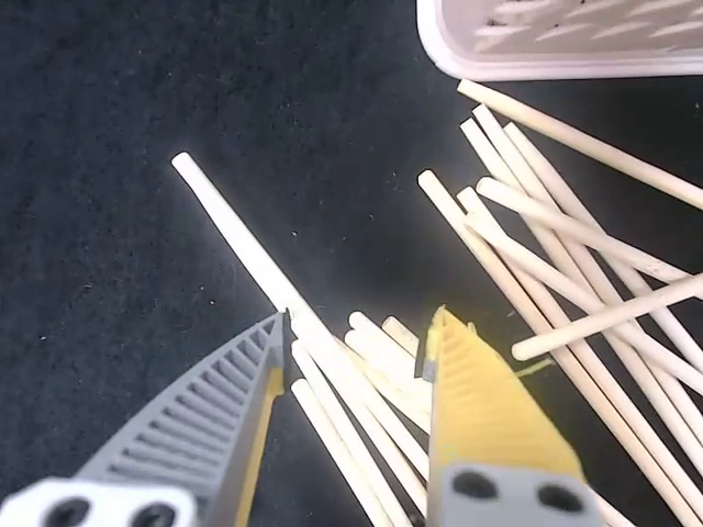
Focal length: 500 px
For this image, determine the depth of the spot at 526,499.
=> About 2.9in
How far does the spot at 78,502 lie from the point of view of this shot?
=> About 2.8in
I'd like the distance from the camera to the spot at 371,138.
=> About 6.5in
For this image, is the camera closer to the spot at 130,492 or not, when compared with the spot at 565,163?
=> Yes
